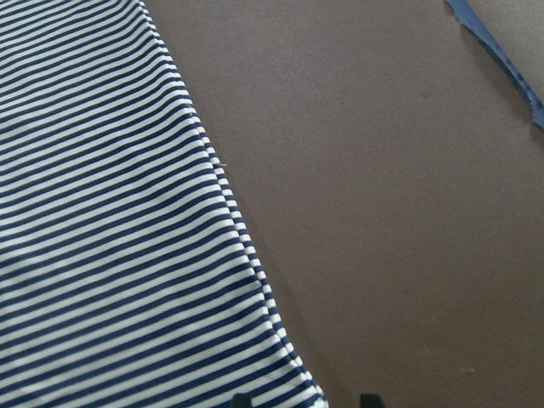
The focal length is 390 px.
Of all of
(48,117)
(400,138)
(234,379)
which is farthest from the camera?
(48,117)

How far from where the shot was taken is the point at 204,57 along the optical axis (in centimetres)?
22.0

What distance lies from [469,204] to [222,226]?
11.4cm

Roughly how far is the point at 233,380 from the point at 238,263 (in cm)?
4.8

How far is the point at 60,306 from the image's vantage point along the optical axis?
0.18m

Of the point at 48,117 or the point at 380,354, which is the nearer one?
the point at 380,354

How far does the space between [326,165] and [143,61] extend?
0.12 meters

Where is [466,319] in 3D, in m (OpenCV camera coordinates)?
(0.082, 0.049, 0.166)

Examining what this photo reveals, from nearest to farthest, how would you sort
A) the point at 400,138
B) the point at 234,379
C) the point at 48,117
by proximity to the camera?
1. the point at 234,379
2. the point at 400,138
3. the point at 48,117

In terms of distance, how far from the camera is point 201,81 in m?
0.21

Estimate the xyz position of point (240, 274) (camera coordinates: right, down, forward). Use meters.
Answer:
(-0.014, 0.031, 0.173)

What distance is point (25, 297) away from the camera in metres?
0.18

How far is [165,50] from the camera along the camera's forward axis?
219mm

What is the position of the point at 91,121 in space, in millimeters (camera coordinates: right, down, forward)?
(-98, -43, 211)

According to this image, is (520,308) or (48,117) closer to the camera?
(520,308)

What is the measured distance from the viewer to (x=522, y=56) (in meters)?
0.20

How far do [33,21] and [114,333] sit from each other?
0.20 meters

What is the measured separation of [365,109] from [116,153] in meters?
0.13

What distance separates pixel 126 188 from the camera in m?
0.20

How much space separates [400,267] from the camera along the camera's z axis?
0.574 ft

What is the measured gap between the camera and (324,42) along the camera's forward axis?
0.22m

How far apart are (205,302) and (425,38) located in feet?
0.58

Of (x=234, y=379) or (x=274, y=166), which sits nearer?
(x=234, y=379)
